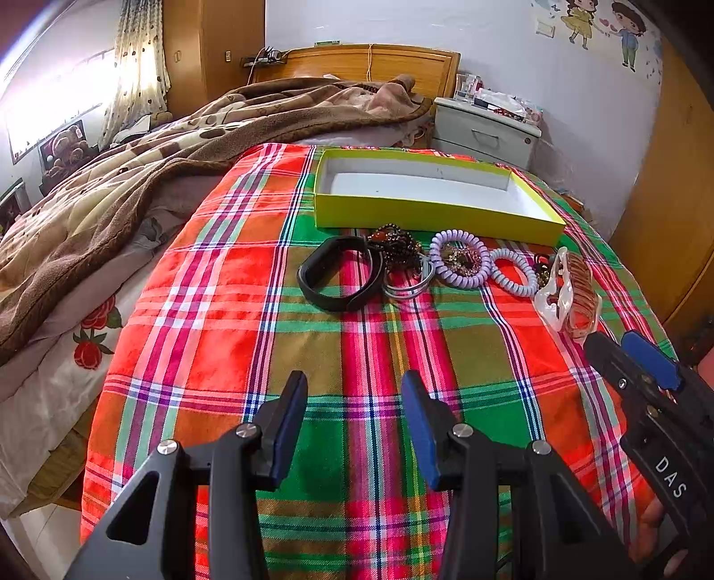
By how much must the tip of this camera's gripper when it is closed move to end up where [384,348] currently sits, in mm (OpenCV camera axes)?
(19, -10, 32)

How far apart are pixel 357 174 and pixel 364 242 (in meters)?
0.18

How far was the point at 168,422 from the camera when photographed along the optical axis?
0.384ft

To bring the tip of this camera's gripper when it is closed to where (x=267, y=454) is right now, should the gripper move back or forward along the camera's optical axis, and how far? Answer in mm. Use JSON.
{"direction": "back", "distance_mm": 61}

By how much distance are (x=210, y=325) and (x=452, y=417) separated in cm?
15.3

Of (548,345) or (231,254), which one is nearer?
(548,345)

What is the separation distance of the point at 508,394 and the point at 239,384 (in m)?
0.16

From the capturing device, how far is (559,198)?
1.208 ft

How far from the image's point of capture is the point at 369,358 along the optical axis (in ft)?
0.51

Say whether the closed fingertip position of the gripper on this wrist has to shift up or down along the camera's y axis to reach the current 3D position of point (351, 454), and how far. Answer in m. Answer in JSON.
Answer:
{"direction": "down", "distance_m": 0.036}

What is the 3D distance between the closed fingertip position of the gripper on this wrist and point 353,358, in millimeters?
26

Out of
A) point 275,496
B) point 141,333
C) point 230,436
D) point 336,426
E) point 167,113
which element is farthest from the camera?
point 167,113

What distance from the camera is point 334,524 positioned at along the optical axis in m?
0.09

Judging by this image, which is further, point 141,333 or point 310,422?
point 141,333

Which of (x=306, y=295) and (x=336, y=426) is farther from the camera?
(x=306, y=295)

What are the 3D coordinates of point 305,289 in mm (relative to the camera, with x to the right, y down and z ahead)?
(-31, -11, 178)

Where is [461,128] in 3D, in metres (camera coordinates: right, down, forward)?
(0.386, -0.633, 0.770)

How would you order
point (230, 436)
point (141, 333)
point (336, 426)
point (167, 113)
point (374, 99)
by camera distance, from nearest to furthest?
1. point (230, 436)
2. point (336, 426)
3. point (141, 333)
4. point (374, 99)
5. point (167, 113)

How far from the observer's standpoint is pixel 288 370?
14.8 centimetres

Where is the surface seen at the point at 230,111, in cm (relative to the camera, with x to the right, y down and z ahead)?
(-47.5, -75.9, 78.9)

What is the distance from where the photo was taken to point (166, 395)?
0.417 feet

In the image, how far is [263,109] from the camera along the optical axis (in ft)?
2.69

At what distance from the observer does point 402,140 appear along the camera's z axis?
2.652ft

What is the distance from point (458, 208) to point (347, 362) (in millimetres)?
173

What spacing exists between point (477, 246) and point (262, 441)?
205 mm

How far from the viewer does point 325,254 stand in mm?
193

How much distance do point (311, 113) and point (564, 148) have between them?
3.873ft
